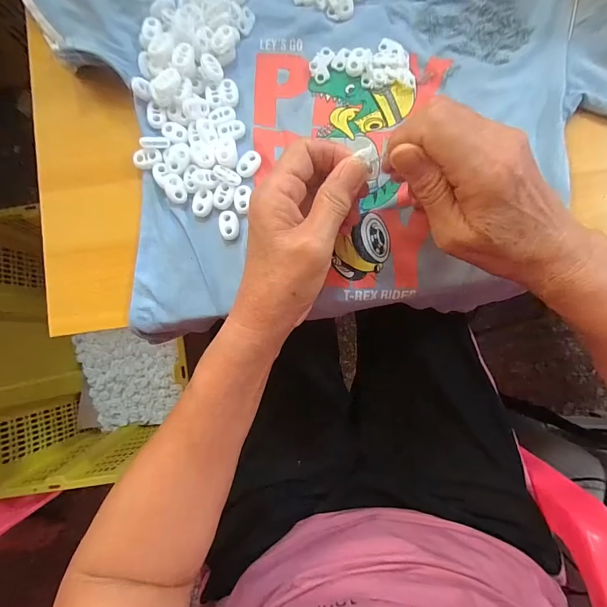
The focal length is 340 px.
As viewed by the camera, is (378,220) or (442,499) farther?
(442,499)

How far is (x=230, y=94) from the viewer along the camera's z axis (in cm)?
27.8

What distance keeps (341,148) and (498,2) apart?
0.208 meters

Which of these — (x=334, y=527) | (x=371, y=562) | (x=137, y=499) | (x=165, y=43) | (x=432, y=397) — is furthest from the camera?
(x=432, y=397)

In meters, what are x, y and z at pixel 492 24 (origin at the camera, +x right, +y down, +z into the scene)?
(0.152, -0.225, 0.276)

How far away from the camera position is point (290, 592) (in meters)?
0.287

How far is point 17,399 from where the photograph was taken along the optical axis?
617 millimetres

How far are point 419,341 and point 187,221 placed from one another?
281mm

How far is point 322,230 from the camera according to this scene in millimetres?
204

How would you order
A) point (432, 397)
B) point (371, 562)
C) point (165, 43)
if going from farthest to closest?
point (432, 397)
point (371, 562)
point (165, 43)

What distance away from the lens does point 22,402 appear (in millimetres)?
623

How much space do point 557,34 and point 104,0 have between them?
36.9 cm

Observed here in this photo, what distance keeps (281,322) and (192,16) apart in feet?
0.838

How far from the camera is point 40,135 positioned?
0.283m

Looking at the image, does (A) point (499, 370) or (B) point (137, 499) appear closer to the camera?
(B) point (137, 499)

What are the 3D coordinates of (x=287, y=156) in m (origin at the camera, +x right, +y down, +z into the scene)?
(-0.010, -0.090, 0.212)

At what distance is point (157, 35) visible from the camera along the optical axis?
0.890 ft

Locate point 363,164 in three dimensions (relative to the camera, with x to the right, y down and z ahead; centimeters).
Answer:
(3.7, -8.6, 21.2)

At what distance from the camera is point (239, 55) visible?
0.282 meters

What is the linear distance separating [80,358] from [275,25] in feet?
2.440

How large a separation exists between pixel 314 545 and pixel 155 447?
0.191m

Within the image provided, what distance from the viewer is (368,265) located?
0.871ft

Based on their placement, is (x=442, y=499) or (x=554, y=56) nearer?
(x=554, y=56)
